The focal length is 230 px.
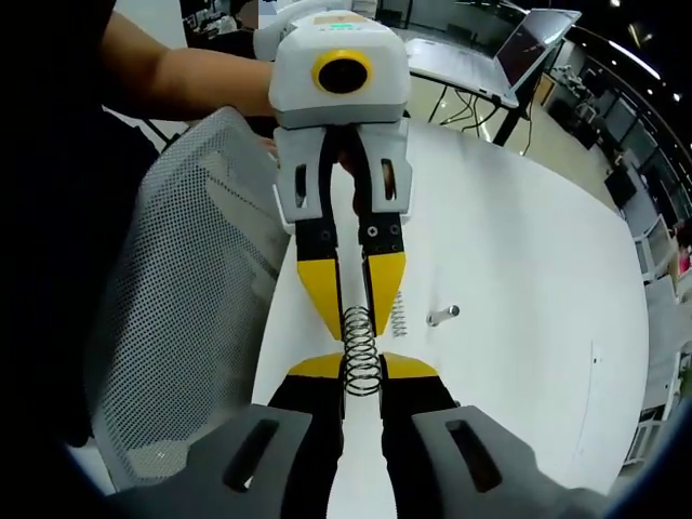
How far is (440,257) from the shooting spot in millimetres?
292

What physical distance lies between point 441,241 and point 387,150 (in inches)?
8.42

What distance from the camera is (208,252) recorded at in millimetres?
204

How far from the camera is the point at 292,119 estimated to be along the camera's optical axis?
0.10 m

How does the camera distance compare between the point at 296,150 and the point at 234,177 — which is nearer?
the point at 296,150

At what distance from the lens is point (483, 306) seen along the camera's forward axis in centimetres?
26.5

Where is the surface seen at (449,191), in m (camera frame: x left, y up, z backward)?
(-0.156, 0.107, -0.345)

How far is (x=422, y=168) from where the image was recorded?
14.34 inches

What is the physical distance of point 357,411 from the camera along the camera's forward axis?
0.21 meters

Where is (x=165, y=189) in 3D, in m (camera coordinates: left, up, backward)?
(0.168, 0.060, -0.146)

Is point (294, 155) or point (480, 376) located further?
point (480, 376)

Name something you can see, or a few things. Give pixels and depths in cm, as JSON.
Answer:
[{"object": "small metal pin", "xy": [441, 316], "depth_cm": 22.1}]

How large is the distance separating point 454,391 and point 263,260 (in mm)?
293

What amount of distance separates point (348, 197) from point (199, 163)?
8.25 inches

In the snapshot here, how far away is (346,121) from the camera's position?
0.11m

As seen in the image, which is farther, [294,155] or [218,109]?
[218,109]

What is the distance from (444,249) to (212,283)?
29.2 centimetres

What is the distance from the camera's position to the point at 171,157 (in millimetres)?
141
